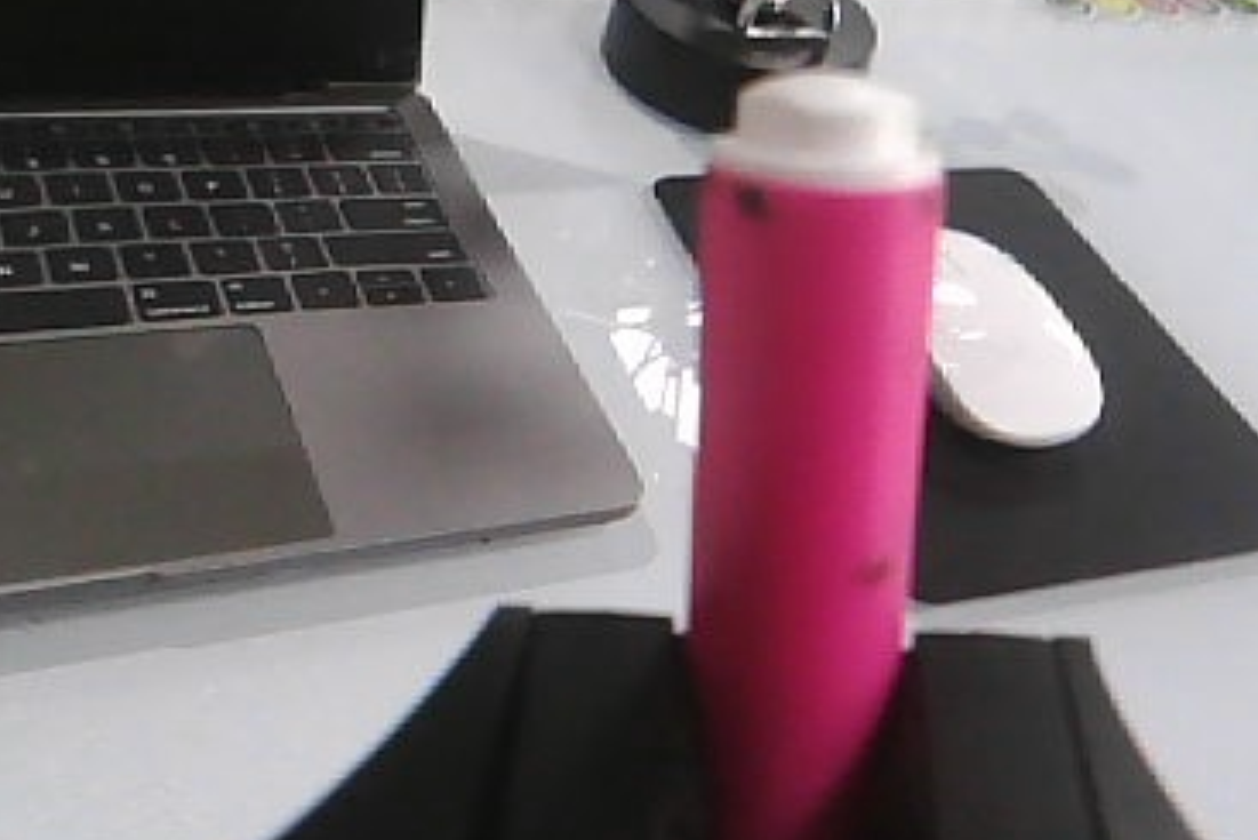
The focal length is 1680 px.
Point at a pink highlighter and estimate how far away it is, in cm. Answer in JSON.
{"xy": [820, 190], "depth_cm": 9.2}
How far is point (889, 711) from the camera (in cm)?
10.7
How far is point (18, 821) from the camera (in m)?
0.344
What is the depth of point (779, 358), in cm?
9.6
